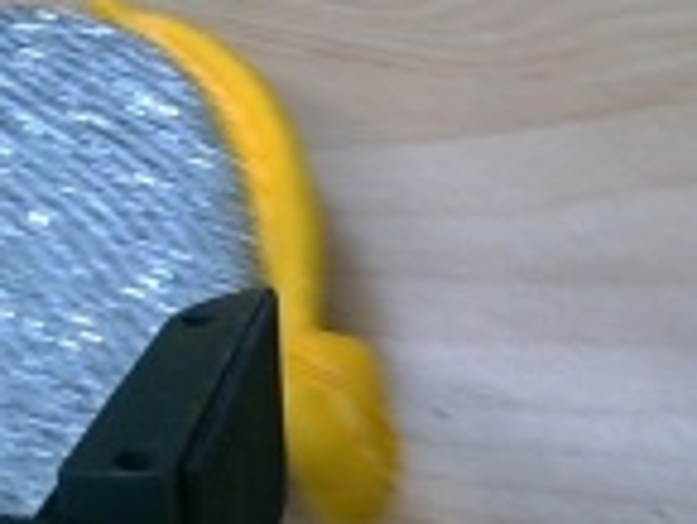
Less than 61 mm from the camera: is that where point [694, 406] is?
No.
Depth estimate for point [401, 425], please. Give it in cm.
14.9 cm.
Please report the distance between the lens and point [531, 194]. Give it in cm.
16.3 cm.
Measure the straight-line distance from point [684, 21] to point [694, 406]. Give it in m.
0.070 m.
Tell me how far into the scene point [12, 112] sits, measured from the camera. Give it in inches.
6.3 in.
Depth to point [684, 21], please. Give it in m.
0.173 m.
